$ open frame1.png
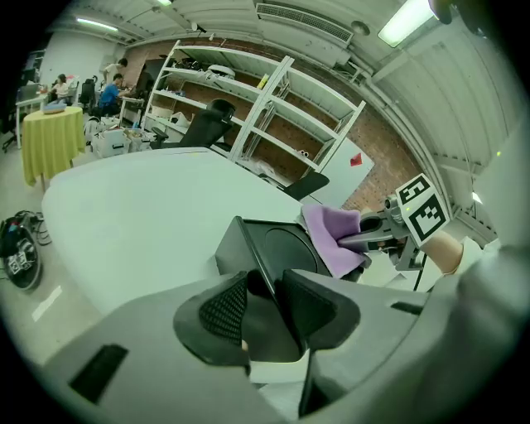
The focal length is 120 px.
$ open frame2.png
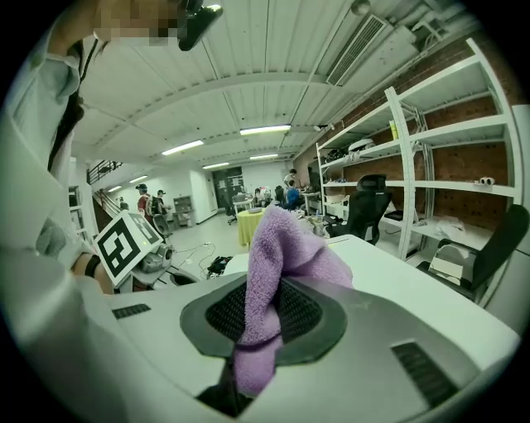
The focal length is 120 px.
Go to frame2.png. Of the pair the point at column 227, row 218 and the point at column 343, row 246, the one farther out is the point at column 227, row 218.
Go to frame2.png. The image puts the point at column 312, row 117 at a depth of 284.4 cm.
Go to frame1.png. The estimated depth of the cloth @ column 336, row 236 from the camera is 21.8 cm.
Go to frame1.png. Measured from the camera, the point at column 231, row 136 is 191.4 cm away.
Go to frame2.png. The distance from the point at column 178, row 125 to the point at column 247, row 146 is 272.0 cm.
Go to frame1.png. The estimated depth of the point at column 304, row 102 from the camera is 156.0 cm.
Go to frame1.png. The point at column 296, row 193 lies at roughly 107.2 cm from the camera.
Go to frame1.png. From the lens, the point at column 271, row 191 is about 53.6 cm away.
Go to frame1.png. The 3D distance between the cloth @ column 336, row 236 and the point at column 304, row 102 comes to 225.5 cm.
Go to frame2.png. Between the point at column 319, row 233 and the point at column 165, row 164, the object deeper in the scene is the point at column 165, row 164.
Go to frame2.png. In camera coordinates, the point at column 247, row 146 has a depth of 458.2 cm.
